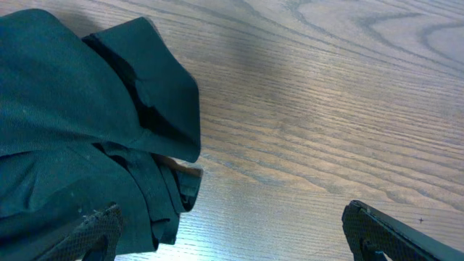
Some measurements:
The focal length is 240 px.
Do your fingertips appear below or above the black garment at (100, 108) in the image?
below

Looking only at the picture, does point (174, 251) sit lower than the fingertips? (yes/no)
yes

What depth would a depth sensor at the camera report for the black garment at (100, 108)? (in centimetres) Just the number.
22.6

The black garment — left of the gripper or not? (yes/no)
yes

